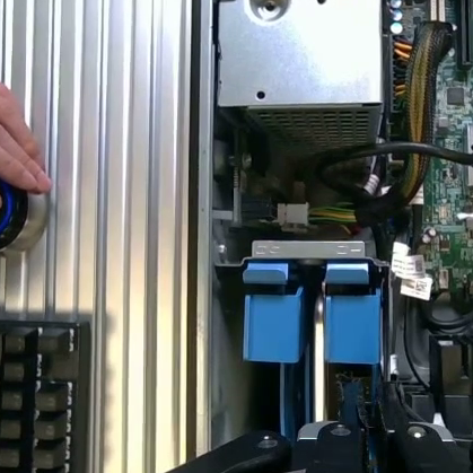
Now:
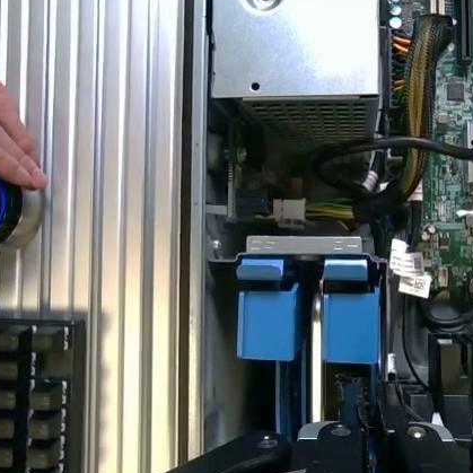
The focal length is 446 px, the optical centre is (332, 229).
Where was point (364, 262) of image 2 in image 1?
[365, 266]
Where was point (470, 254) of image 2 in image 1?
[470, 256]
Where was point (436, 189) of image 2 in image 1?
[436, 192]
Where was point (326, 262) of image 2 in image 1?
[329, 266]
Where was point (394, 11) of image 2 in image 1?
[395, 17]
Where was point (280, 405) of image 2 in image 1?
[284, 406]
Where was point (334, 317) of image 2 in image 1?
[337, 319]
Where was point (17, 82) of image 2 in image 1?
[22, 88]
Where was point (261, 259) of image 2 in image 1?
[266, 263]
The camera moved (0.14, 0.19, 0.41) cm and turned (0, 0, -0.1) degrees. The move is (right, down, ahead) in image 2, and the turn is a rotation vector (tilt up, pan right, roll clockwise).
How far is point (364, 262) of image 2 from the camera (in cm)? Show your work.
Match in image 1: (365, 266)
Lens distortion: small
With the camera's turn undone = (365, 266) rotated by (0, 0, 0.1) degrees = (365, 266)
Disparity in y = 266 - 262 = 4 px, too small to triangulate
Depth by eye ~ 16.7 cm
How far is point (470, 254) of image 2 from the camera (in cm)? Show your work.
Match in image 1: (470, 256)
Lens distortion: small
With the camera's turn undone = (470, 256) rotated by (0, 0, 0.1) degrees = (470, 256)
Disparity in y = 256 - 254 = 2 px, too small to triangulate
Depth by eye ~ 30.3 cm
